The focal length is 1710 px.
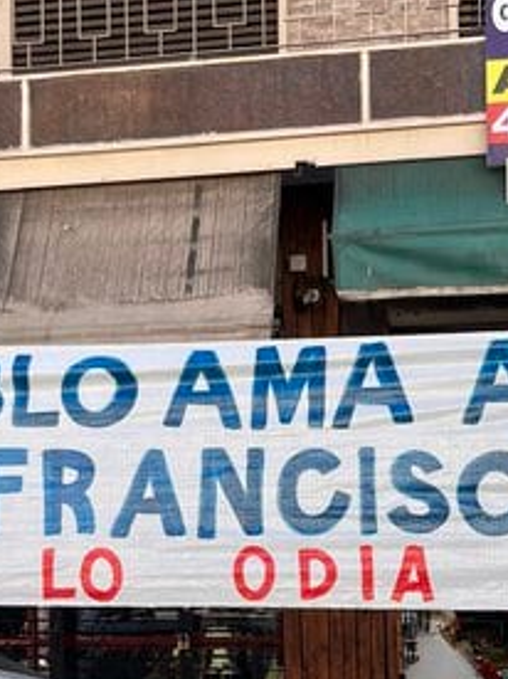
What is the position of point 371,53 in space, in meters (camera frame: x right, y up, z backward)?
(0.62, 1.52, -9.40)

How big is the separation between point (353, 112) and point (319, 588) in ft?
10.2

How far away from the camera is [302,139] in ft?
30.5

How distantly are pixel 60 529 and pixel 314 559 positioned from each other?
1.11 m

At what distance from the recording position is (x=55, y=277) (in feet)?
29.8

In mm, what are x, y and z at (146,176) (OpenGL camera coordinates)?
(-588, 884, -9451)

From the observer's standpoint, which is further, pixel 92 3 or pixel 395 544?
pixel 92 3

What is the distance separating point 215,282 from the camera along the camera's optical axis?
8.80 m

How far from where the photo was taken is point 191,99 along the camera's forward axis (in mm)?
9480

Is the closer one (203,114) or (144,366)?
(144,366)

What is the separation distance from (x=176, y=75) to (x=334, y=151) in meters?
0.99

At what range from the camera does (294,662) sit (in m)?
9.37

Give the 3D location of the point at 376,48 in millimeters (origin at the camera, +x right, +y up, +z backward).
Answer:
(647, 1549, -9429)

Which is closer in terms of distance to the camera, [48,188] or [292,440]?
[292,440]

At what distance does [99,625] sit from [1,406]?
9.69 ft

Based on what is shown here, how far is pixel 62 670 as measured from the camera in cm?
999

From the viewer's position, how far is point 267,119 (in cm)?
940

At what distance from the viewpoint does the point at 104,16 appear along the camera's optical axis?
10.4 meters

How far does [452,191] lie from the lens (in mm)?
9045

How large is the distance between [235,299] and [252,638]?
2243mm

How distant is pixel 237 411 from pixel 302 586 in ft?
2.60
